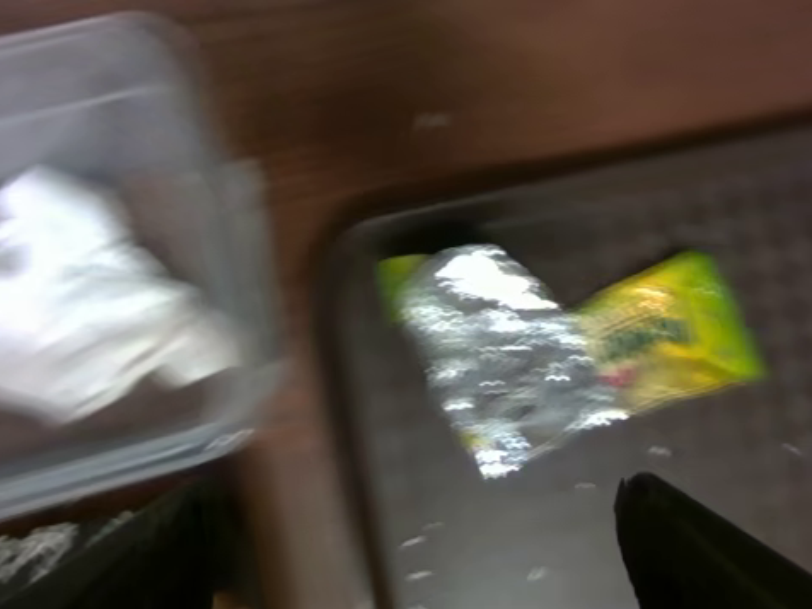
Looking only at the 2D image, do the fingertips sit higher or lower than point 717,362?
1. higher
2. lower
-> 2
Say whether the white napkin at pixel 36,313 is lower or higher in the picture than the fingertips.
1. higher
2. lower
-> 1
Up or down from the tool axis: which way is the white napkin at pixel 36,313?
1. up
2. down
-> 2
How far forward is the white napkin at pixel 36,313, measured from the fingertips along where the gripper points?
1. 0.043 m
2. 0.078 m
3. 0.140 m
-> 3
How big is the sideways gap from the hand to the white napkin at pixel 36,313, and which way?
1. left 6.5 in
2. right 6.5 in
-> 1
